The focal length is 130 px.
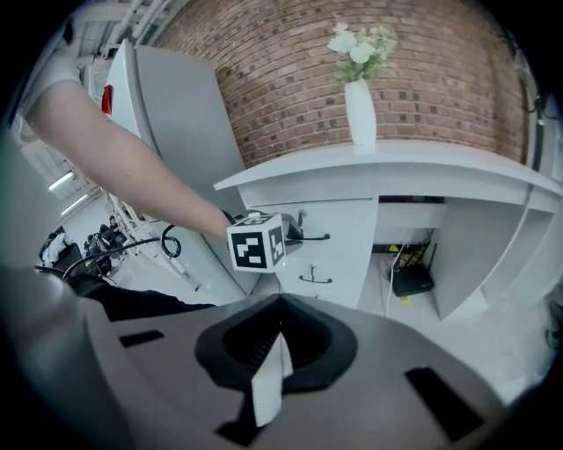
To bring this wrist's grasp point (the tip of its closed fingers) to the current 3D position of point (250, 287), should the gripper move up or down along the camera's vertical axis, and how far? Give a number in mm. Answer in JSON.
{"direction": "down", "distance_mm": 371}

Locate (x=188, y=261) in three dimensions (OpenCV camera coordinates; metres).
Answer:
(-0.587, 0.225, 0.722)

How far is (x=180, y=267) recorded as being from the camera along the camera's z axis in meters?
0.918

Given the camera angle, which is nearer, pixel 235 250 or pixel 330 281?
pixel 235 250

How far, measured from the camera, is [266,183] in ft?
0.970

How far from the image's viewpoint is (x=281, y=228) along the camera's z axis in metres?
0.206

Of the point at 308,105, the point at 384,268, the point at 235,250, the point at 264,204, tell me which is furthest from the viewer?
the point at 384,268

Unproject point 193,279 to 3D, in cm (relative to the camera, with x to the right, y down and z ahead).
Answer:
(-78.3, 48.2, 100.9)

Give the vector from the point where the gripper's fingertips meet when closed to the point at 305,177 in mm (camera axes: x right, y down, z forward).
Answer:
(54, -149, 149)

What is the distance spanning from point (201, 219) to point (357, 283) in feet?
1.510

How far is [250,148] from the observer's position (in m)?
0.805

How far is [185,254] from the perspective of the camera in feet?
2.177

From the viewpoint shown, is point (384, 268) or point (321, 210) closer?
point (321, 210)

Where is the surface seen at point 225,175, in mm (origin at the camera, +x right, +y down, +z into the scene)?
(-311, -277, 674)

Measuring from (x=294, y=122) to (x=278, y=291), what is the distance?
3.408 feet

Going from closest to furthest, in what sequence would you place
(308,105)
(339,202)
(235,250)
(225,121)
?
(235,250)
(339,202)
(308,105)
(225,121)

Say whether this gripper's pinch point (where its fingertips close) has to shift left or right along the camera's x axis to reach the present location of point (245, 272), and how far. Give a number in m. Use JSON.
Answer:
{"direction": "left", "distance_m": 0.227}

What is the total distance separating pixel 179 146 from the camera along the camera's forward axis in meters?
0.417

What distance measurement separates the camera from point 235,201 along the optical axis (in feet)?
2.451

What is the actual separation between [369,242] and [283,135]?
2.390 feet

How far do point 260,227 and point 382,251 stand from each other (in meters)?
1.007

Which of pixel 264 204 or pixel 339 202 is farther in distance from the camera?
pixel 264 204

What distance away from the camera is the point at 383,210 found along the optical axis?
63.4 cm

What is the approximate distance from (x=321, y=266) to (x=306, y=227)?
0.150 metres

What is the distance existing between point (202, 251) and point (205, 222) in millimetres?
426

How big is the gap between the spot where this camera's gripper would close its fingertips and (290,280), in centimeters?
43.1

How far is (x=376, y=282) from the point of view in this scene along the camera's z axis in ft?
2.187
